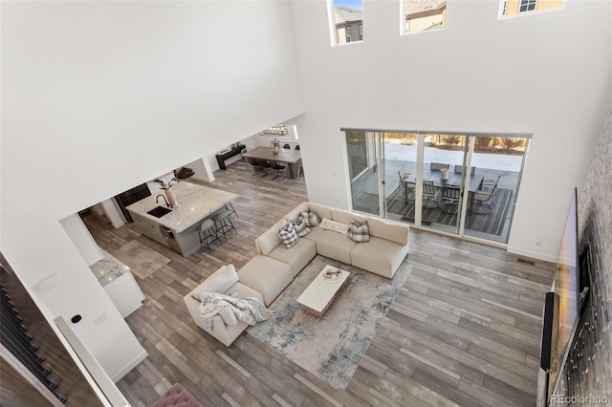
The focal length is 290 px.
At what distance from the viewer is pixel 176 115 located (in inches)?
175

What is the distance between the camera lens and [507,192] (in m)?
6.91

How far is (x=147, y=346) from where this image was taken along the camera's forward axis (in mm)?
4914

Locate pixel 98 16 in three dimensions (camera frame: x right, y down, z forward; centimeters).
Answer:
(-247, -223, 351)

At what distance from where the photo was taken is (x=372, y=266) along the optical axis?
5566 mm

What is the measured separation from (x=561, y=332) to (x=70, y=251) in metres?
5.39

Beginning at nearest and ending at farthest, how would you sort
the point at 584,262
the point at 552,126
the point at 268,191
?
the point at 584,262 → the point at 552,126 → the point at 268,191

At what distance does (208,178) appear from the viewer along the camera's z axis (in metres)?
11.2

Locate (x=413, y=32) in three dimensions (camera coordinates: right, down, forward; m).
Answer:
(1.86, -2.95, 5.07)

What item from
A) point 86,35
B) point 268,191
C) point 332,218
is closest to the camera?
point 86,35

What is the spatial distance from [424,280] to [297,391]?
2.90 m

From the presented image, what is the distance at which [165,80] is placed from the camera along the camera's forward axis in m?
4.25

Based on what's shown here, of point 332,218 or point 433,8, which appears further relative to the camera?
point 332,218

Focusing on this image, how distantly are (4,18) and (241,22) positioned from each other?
3.21 metres

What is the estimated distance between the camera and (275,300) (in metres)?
5.45

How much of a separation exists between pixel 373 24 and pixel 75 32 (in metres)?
4.53

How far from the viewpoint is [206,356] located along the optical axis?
15.0 ft

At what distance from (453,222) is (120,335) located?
21.8ft

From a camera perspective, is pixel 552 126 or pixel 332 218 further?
pixel 332 218

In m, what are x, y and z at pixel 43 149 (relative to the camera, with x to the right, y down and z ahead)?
(-2.96, -0.61, 3.31)

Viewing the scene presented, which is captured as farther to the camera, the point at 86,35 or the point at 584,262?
the point at 86,35

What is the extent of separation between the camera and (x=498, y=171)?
269 inches

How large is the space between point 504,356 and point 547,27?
15.0ft
